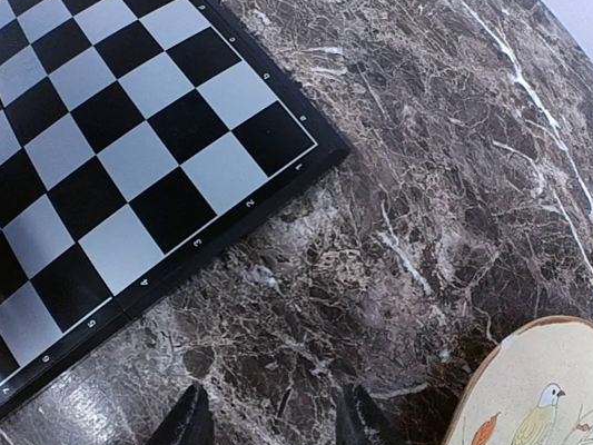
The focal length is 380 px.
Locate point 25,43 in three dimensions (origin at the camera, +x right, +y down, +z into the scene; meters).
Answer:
(-0.165, -0.108, 0.173)

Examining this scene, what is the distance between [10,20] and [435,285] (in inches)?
12.49

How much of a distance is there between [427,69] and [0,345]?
0.312 metres

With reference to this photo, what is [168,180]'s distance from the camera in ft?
0.583

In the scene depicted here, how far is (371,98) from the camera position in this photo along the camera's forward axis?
230 mm

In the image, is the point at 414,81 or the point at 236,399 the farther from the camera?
the point at 414,81

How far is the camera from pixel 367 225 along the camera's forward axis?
212 mm

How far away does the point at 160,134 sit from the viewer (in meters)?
0.181

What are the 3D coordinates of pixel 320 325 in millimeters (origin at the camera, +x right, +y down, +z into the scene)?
(13, 54, 196)

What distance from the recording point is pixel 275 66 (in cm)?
20.3

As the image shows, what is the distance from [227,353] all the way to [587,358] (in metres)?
0.247

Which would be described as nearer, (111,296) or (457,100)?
(111,296)

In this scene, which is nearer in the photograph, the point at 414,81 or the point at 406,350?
the point at 406,350

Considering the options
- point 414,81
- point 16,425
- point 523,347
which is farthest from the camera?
point 414,81

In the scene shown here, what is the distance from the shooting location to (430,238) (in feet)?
0.719

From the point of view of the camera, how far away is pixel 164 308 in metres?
0.181

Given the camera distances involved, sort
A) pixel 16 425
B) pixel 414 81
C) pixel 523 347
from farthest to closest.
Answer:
1. pixel 414 81
2. pixel 523 347
3. pixel 16 425

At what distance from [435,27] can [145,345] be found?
0.965 ft

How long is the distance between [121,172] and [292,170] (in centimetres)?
8.6

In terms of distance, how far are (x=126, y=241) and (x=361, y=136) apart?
145mm

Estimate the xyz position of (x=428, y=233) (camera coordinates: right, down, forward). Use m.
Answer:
(0.079, 0.007, 0.220)

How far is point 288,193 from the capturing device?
0.190 m

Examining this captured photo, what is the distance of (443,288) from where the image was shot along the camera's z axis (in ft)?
0.705
